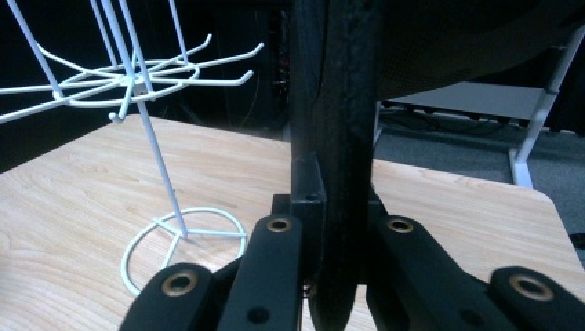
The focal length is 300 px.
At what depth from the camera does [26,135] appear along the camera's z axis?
0.67 m

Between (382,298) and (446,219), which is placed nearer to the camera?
(382,298)

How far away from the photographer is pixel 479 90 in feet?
5.15

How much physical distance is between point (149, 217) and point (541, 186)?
1803 millimetres

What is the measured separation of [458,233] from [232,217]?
28.1 centimetres

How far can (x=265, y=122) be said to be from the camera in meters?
1.76

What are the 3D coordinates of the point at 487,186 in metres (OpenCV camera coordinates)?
(0.288, 0.032, 0.438)

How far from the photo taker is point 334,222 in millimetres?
64

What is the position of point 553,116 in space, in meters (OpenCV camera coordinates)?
(1.649, -0.306, 1.874)

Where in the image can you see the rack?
[138,76]

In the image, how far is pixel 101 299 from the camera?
0.30 m

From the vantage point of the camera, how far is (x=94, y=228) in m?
0.38

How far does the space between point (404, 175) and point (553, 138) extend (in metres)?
2.07

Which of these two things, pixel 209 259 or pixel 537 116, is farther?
pixel 537 116

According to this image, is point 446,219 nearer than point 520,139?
Yes

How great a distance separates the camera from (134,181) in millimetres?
471

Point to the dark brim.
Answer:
[338, 124]

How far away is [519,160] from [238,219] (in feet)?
5.68

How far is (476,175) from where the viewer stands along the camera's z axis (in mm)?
1553
